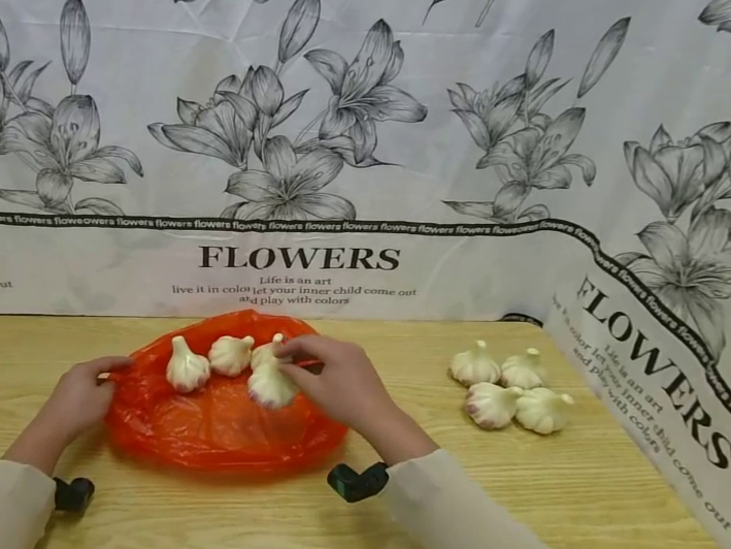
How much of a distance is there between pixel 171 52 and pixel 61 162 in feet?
0.68

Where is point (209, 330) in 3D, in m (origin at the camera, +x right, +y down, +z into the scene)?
(-0.212, 0.086, 0.658)

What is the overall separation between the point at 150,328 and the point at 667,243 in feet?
2.25

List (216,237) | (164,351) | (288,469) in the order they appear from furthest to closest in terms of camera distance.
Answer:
(216,237) > (164,351) > (288,469)

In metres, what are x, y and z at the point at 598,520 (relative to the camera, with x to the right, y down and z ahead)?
(0.242, 0.293, 0.612)

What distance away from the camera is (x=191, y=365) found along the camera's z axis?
2.012 ft

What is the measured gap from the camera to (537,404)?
0.68m

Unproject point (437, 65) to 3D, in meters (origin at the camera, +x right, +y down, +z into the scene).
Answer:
(0.081, -0.271, 0.611)

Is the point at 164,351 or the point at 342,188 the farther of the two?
the point at 342,188

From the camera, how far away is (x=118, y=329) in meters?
0.70

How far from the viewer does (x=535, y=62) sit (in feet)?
2.08

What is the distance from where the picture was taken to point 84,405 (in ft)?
1.57

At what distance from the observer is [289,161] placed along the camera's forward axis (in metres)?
0.64

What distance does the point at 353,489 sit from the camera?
0.47 meters

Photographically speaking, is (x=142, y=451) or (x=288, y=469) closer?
(x=142, y=451)

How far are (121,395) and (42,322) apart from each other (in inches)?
10.07

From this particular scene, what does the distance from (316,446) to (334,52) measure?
50.4cm

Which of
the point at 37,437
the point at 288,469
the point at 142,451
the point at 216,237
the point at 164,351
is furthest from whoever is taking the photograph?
the point at 216,237

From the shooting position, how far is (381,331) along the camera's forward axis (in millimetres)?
839

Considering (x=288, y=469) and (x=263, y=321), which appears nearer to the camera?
(x=288, y=469)

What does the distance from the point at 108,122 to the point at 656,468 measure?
80.2cm

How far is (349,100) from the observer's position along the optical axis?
618 millimetres

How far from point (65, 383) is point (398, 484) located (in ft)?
1.18
